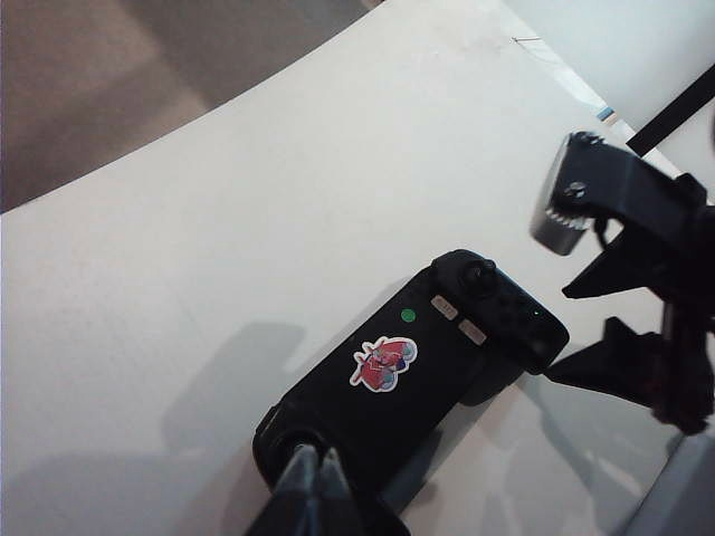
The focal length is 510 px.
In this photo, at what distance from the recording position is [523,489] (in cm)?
35.4

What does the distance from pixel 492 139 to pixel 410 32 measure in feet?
0.454

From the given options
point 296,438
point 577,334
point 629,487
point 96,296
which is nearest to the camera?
point 296,438

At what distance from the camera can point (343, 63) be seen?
47.0cm

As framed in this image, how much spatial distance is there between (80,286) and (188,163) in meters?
0.119

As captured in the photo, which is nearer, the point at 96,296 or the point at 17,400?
the point at 17,400

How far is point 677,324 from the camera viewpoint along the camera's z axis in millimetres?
254

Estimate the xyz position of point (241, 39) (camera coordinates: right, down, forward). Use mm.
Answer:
(-347, -639, 1415)

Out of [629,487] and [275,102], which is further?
[275,102]

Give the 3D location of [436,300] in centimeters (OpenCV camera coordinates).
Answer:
(4.8, 2.2, 35.1)

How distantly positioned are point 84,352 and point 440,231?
27.3cm

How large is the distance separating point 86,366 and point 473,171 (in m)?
0.339

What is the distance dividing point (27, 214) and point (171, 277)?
104mm

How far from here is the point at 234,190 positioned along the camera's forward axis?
0.390m

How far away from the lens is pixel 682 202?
25.9 centimetres

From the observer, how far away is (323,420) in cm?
29.8

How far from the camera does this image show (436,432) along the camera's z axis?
0.355 metres

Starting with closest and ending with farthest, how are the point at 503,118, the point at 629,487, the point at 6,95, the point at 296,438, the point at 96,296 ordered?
the point at 296,438, the point at 96,296, the point at 629,487, the point at 503,118, the point at 6,95

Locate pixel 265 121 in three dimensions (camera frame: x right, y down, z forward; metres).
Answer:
(-0.085, -0.124, 0.423)

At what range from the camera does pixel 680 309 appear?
0.838ft

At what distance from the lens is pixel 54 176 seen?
3.697 ft

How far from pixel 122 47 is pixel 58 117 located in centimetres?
26.4

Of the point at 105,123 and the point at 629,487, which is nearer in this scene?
the point at 629,487
